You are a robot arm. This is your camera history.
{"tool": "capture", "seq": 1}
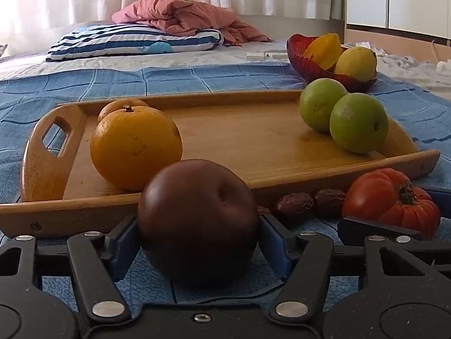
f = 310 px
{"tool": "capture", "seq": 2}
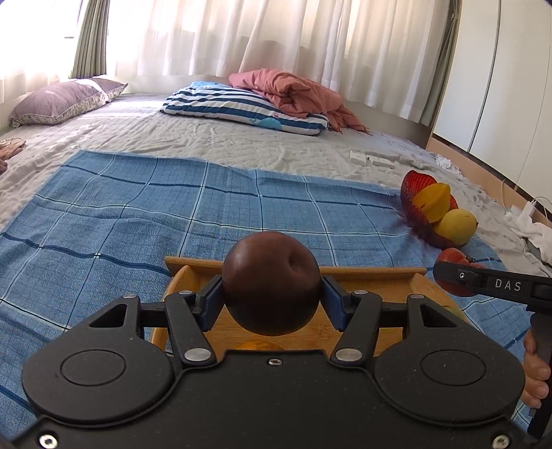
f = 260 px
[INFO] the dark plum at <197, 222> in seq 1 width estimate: 53mm.
